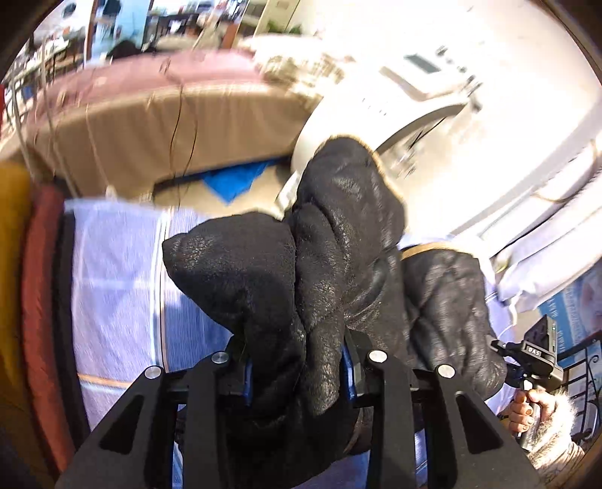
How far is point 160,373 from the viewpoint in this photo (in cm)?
6.4

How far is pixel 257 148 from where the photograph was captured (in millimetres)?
1070

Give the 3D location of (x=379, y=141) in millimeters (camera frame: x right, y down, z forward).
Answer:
(289, -408, 752)

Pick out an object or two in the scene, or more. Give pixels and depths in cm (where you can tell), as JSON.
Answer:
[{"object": "tan mattress", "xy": [169, 128], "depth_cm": 70.7}, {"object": "blue checked bedspread", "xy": [116, 286], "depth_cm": 24.5}, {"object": "black quilted jacket", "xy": [338, 271], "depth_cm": 10.7}, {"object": "white appliance", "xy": [432, 98]}]

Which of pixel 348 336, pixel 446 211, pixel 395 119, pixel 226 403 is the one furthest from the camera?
pixel 446 211

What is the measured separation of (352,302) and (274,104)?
102.8 cm

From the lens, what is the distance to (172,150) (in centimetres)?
80.3

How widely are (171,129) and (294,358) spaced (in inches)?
38.16

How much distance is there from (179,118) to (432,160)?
1230mm

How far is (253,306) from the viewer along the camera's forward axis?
8.1 centimetres

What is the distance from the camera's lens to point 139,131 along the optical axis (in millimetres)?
633

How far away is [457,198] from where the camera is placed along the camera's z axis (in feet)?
3.217

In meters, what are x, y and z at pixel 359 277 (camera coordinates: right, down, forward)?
(0.032, 0.014, 0.124)

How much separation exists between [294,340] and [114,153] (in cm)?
101.5

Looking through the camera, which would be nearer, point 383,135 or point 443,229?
point 383,135

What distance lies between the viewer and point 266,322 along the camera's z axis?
83 mm

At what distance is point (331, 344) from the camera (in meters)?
0.092

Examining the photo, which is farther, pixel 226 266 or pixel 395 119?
pixel 395 119
